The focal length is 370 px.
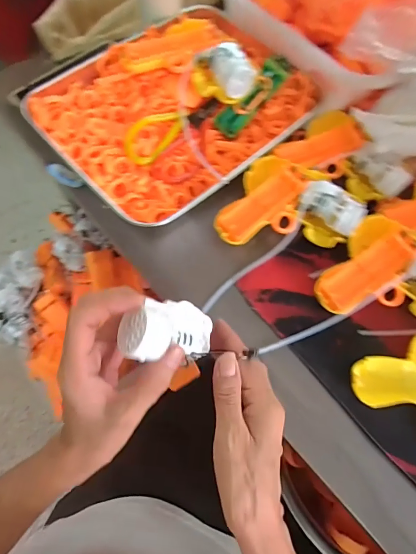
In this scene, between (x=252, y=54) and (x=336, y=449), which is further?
(x=252, y=54)

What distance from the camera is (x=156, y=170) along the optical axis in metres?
0.413

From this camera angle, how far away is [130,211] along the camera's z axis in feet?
1.274

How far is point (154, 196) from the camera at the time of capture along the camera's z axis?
0.397m

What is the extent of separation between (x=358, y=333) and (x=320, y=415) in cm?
9.4

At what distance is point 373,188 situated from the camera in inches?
16.95

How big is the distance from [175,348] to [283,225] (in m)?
0.216

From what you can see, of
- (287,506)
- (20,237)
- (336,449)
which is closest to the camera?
(336,449)

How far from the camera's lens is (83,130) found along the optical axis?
42.5 cm

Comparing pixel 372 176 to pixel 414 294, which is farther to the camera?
pixel 372 176

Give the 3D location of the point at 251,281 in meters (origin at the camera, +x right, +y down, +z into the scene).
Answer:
(0.046, 0.005, 0.394)

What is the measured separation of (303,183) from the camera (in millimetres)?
412

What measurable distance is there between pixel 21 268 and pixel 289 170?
0.427 m

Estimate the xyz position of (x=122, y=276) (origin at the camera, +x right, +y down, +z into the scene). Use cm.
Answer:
(-12.9, -0.1, 55.3)

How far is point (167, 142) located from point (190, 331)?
0.251 m

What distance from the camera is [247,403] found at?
0.264 metres

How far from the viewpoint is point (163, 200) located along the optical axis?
15.51 inches

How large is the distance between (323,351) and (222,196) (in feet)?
0.664

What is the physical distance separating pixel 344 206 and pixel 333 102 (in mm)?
165

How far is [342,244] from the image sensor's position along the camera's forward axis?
15.85 inches

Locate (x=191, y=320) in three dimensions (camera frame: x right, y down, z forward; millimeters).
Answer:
(-12, 33, 271)

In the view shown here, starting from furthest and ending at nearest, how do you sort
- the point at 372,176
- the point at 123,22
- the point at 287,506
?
the point at 123,22, the point at 287,506, the point at 372,176

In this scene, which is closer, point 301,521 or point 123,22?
point 301,521
